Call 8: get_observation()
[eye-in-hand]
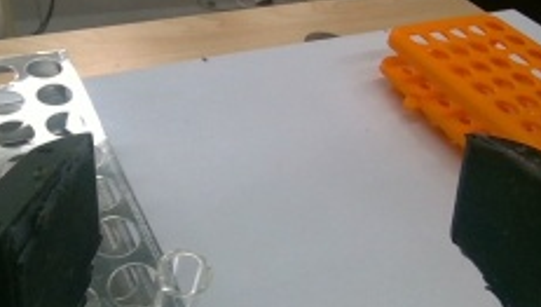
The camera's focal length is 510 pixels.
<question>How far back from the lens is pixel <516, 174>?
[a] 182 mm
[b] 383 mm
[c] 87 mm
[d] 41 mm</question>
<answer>[c]</answer>
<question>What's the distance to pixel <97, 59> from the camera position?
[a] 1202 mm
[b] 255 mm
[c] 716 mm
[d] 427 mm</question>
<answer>[d]</answer>
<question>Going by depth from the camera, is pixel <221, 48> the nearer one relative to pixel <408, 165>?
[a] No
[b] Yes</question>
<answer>[a]</answer>
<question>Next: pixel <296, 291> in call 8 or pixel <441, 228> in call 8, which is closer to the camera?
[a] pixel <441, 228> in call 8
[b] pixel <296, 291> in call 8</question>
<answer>[b]</answer>
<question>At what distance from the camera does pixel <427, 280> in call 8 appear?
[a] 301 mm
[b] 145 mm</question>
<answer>[a]</answer>
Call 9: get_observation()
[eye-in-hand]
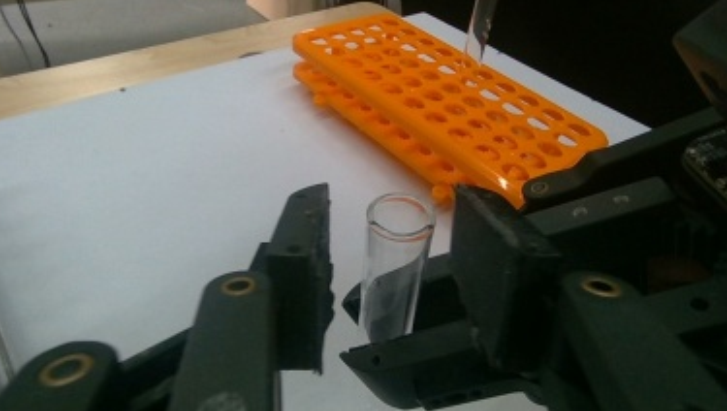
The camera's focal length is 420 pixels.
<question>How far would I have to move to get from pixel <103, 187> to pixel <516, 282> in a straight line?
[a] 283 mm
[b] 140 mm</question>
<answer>[a]</answer>
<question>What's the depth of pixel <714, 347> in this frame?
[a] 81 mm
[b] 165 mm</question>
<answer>[a]</answer>
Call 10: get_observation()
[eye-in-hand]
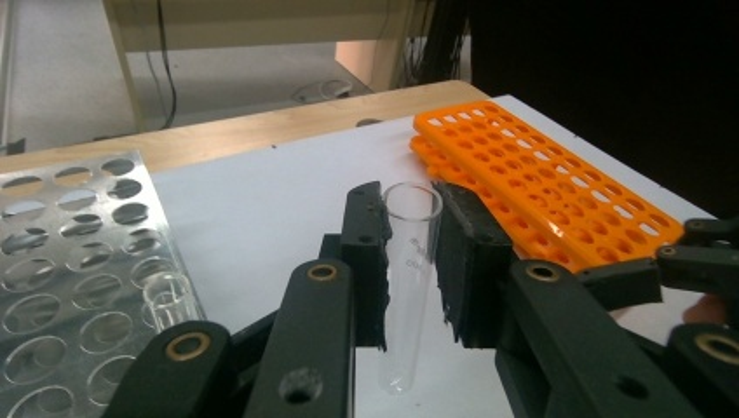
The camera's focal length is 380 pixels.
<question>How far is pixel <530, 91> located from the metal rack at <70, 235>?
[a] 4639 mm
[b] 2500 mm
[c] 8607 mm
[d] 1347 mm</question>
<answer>[d]</answer>
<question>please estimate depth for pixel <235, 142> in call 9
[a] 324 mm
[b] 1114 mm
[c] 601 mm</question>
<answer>[a]</answer>
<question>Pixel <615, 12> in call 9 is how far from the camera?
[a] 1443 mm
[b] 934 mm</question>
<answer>[b]</answer>
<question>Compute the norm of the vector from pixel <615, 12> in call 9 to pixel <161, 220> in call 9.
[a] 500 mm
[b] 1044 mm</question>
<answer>[b]</answer>
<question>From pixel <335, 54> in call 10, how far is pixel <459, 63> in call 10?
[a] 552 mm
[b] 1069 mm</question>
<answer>[b]</answer>
